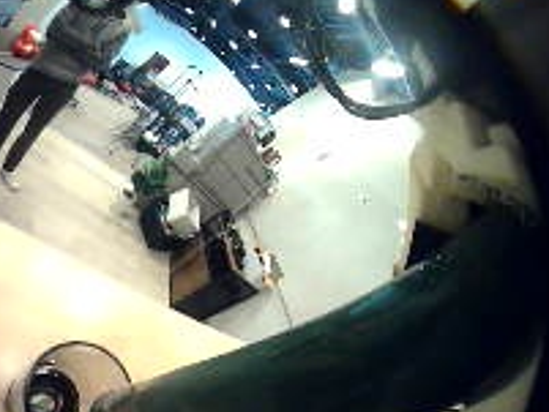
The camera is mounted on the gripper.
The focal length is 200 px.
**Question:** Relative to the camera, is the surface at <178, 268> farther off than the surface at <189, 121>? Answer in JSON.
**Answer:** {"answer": false}

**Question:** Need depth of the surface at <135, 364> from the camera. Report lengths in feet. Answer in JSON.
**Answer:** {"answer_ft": 1.0}

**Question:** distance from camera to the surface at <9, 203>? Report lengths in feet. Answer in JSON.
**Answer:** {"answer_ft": 2.0}

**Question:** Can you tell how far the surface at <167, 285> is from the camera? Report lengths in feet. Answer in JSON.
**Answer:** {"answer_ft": 5.4}

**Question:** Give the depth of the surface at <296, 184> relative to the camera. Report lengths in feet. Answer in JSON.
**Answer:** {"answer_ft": 8.1}

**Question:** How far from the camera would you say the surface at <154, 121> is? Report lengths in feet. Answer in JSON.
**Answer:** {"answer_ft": 11.9}

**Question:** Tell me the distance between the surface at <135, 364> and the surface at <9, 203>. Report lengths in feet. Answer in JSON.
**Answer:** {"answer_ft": 4.9}

